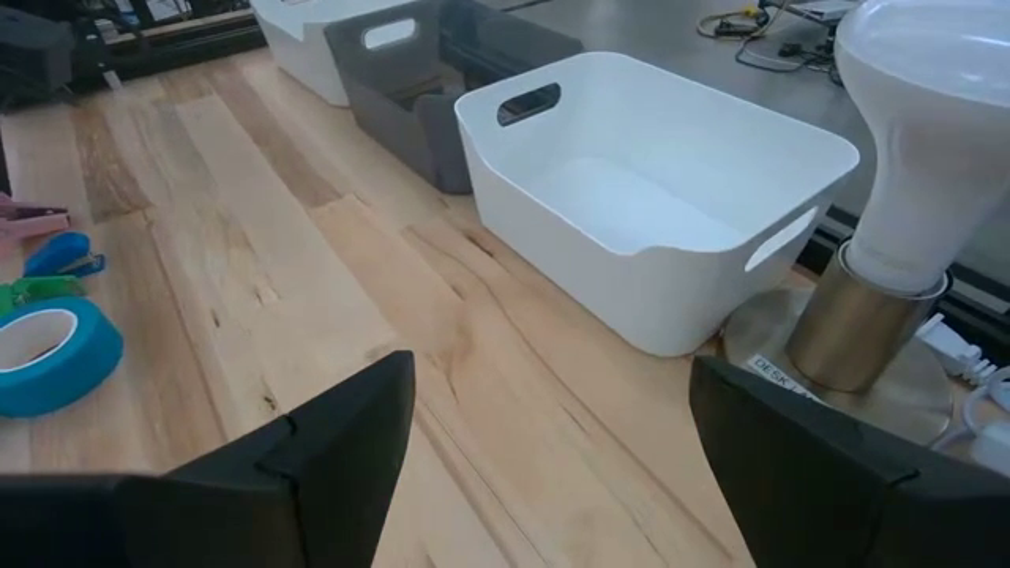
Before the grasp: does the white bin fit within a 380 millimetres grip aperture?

Yes

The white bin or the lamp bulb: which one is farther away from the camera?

white bin

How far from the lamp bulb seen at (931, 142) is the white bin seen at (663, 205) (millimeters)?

220

